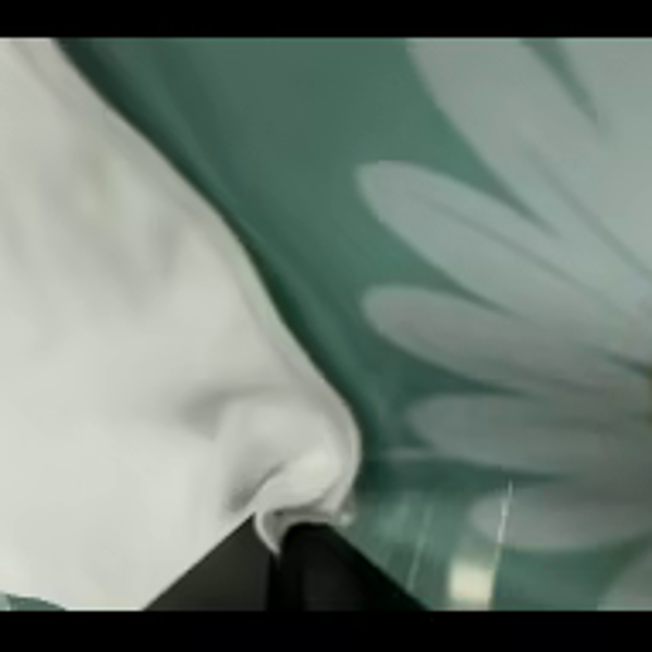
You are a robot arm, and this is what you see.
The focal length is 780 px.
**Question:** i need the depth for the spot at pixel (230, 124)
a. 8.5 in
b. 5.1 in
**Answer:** b

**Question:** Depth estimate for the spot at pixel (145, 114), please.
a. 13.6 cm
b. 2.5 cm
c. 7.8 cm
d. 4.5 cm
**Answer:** a

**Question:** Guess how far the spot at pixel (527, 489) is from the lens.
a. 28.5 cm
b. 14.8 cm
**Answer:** b

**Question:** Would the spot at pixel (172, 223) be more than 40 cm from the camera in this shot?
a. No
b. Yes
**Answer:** a

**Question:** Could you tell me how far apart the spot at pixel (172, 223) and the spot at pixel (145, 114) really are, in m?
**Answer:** 0.021 m

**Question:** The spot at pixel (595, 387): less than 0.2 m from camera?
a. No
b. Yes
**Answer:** b

